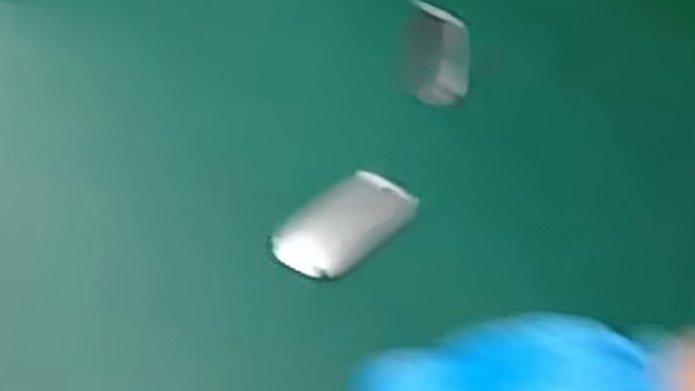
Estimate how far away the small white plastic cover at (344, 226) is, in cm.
44.9
